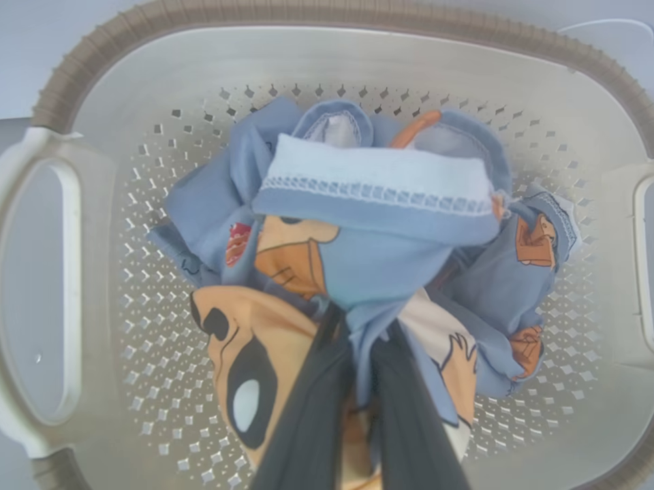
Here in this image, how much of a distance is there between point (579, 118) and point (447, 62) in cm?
8.9

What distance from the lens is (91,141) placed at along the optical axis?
0.144 meters

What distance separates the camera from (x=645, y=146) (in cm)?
16.4

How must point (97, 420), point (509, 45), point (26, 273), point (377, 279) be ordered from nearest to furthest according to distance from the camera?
point (377, 279)
point (97, 420)
point (509, 45)
point (26, 273)

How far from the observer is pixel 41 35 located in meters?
0.174

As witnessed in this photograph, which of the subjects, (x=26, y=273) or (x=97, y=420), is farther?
(x=26, y=273)

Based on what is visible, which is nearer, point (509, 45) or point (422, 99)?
point (509, 45)

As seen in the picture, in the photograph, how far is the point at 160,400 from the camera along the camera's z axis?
0.160 meters

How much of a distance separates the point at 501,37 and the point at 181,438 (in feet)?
0.806

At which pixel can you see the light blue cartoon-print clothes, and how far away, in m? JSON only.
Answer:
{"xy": [377, 224], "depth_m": 0.085}

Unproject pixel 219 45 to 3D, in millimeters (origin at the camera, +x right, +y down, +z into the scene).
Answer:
(-46, -88, 156)

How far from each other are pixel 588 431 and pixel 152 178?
26.9 cm

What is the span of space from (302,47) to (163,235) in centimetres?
11.4

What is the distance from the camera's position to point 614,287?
0.611ft

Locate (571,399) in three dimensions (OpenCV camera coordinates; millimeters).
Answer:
(154, 98, 187)

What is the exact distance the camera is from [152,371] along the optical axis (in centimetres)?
16.3

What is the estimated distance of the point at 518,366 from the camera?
163 mm

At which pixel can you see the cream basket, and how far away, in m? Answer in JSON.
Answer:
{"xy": [357, 16], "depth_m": 0.155}

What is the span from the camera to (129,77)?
14.8cm
